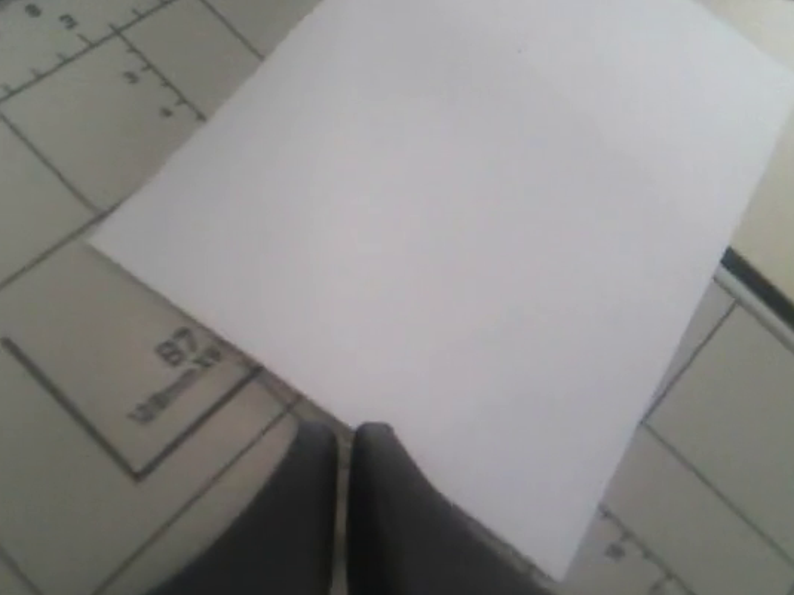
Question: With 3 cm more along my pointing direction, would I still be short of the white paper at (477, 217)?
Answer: yes

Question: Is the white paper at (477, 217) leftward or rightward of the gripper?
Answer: right

